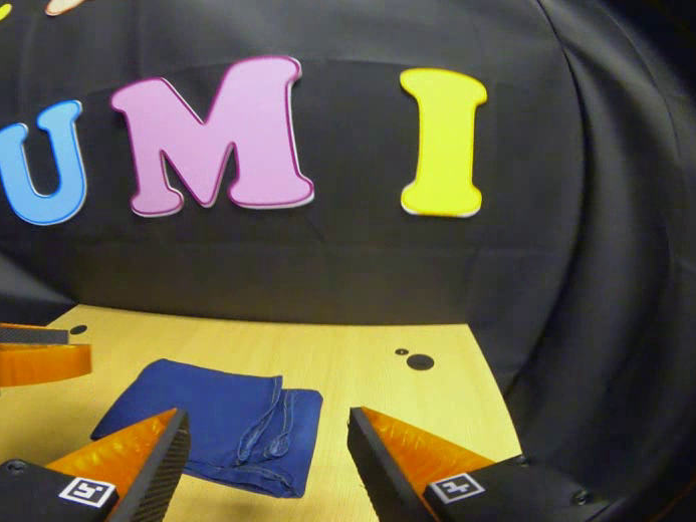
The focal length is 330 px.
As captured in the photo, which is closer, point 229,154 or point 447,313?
point 229,154

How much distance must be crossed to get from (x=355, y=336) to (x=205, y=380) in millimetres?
321

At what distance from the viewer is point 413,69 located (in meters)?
0.469

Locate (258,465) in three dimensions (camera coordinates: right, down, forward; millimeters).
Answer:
(-93, 296, 321)

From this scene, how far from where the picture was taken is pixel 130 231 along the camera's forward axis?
552 mm

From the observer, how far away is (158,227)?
1.826 ft

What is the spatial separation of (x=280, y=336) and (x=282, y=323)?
1.91 inches

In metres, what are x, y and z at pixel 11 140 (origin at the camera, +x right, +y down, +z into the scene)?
(-0.774, -0.369, 0.394)

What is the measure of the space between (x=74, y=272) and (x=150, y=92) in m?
0.537

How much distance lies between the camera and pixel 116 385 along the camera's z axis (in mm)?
434

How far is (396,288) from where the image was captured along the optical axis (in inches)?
26.10

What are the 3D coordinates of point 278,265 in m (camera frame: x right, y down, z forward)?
(-0.135, 0.010, 0.618)

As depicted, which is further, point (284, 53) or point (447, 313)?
point (447, 313)

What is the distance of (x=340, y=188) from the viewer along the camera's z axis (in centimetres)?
56.4

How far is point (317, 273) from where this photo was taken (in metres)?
0.634

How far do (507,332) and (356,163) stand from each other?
592 mm

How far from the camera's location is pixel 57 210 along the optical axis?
502 millimetres

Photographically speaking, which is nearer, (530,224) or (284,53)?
(284,53)

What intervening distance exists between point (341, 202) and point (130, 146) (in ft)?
1.407

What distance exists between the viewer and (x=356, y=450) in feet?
0.402

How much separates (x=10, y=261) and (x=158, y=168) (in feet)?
2.145
